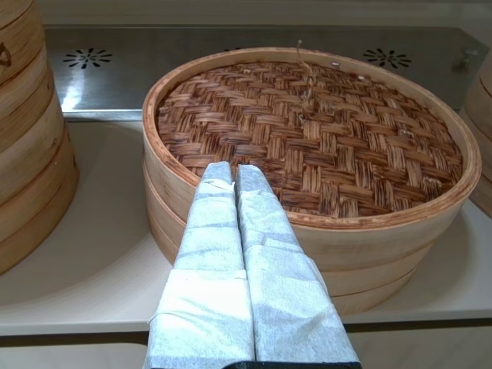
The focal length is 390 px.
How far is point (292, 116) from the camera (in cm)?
31.8
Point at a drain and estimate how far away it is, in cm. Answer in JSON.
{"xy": [81, 58], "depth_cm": 59.8}
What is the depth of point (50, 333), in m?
0.31
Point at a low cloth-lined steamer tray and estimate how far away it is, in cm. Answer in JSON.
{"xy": [360, 147], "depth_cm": 29.1}
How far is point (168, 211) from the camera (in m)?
0.30
